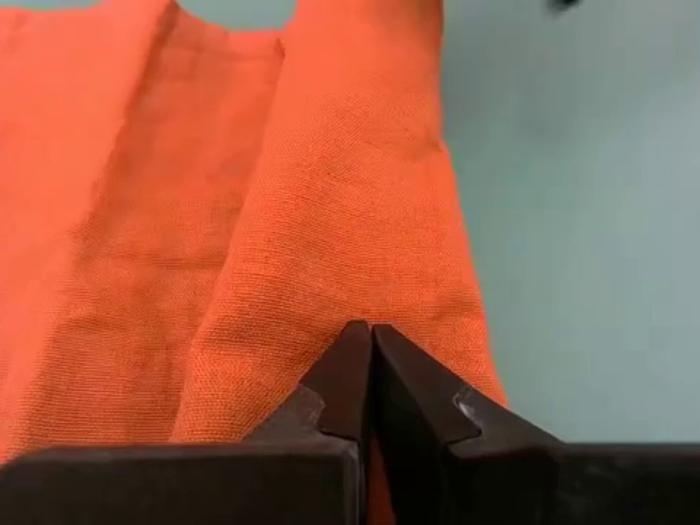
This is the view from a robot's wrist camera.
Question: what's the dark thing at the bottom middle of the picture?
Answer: the gripper's jaws

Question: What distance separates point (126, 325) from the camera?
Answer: Around 12.8 centimeters.

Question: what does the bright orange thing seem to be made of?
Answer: it looks like woven fabric.

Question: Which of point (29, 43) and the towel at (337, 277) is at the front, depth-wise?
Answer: The towel at (337, 277), it seems.

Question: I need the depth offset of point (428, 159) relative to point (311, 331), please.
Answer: It's 2.2 centimeters farther away.

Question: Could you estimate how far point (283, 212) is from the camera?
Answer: 12.4 centimeters.

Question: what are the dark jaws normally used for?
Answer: gripping and picking things up

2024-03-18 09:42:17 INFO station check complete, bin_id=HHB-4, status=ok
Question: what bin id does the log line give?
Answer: HHB-4

